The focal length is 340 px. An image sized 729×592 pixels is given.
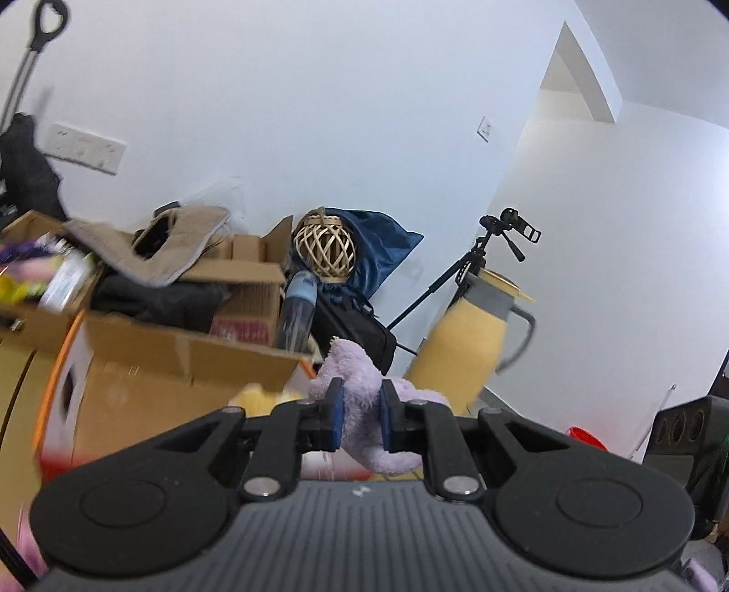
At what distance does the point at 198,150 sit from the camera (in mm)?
786

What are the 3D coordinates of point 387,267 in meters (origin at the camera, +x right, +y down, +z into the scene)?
(0.075, -0.109, 1.017)

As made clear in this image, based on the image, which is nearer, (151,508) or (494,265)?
(151,508)

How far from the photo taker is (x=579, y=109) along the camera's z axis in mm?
2014

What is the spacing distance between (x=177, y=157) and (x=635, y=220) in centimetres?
251.6

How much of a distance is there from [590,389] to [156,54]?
8.629 ft

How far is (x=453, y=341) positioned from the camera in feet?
1.80

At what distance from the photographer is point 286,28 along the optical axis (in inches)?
28.65

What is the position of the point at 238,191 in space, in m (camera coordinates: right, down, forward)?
(-0.340, -0.307, 0.848)

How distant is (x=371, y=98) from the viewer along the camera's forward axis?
959 mm

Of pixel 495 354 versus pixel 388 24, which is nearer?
pixel 495 354

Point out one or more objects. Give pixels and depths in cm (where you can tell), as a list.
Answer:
- water bottle (296,313)
- tripod (482,259): 108.6 cm
- fluffy lilac towel (359,401): 14.1 cm
- wicker ball (323,248): 95.3 cm
- yellow thermos jug (469,337): 53.9 cm
- red-and-orange cardboard box (136,378): 35.8 cm

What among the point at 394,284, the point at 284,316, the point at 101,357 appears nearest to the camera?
the point at 101,357

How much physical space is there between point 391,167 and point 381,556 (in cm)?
118.7

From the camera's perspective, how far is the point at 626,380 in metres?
1.62

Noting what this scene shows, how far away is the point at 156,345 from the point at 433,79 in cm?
120.3

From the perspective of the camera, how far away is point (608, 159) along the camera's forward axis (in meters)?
1.84

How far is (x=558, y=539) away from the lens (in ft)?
0.13
